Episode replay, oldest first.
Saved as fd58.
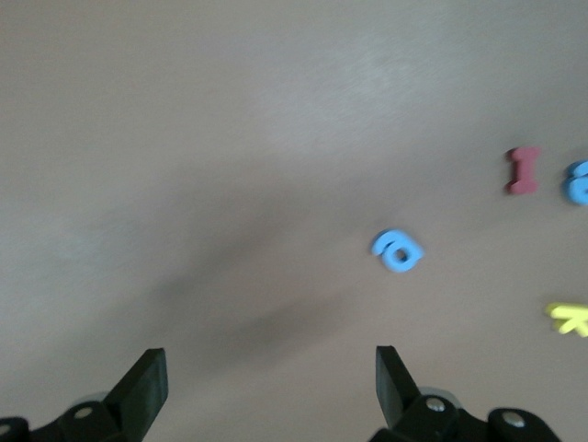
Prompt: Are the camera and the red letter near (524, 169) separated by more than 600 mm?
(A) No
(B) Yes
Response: A

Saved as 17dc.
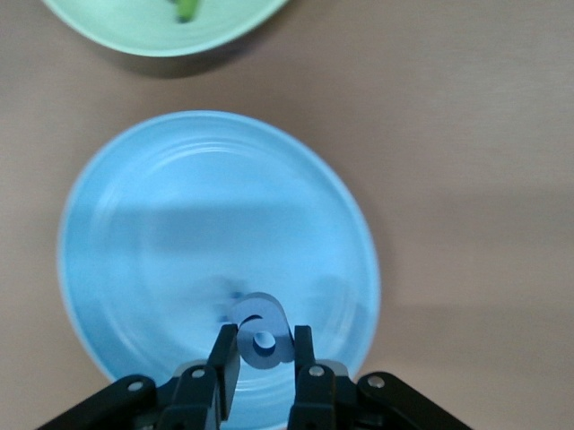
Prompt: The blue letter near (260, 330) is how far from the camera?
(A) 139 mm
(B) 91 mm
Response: A

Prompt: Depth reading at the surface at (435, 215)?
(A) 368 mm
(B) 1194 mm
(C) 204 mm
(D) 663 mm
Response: C

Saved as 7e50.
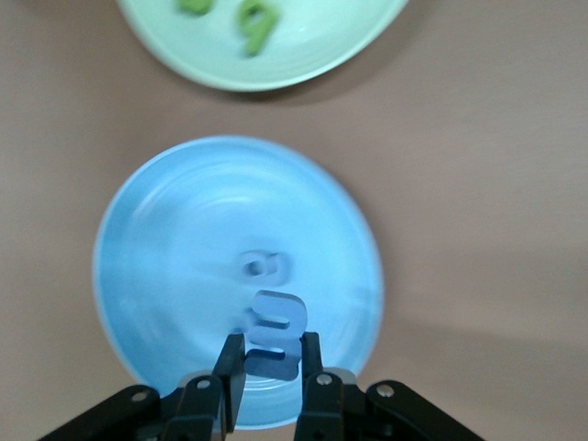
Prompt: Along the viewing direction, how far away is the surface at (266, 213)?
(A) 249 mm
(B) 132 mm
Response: A

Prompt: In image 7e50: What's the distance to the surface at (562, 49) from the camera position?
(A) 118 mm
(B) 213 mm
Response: B

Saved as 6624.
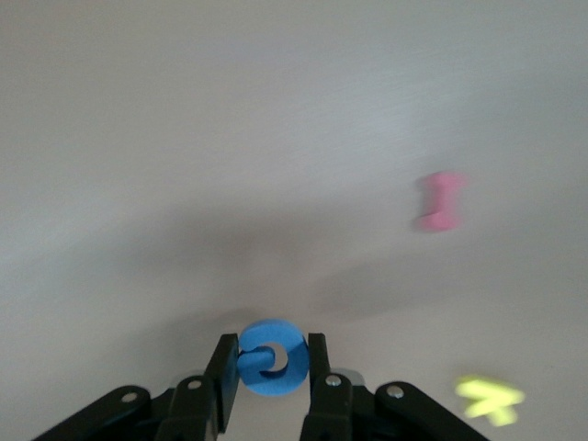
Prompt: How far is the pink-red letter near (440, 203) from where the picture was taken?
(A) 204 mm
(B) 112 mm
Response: A

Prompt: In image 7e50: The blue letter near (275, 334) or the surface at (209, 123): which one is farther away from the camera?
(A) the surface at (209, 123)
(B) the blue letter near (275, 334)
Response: A

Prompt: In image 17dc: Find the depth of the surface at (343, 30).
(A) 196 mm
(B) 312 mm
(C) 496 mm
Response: A

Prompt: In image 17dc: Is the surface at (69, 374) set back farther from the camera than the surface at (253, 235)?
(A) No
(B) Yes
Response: B

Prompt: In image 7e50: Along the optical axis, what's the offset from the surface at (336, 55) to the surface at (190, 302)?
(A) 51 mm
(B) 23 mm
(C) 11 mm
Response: A

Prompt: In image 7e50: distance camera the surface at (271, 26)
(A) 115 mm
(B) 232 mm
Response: B

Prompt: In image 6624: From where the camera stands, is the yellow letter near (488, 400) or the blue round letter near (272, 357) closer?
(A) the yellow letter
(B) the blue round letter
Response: B

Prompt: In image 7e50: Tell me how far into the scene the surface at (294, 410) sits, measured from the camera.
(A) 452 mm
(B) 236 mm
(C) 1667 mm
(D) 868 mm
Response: B

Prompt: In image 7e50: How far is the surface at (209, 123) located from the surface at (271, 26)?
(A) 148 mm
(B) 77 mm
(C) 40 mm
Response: B

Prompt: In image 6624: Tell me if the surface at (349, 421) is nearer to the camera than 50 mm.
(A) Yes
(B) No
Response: B

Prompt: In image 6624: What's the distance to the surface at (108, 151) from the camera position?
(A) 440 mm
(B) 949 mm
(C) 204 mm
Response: C

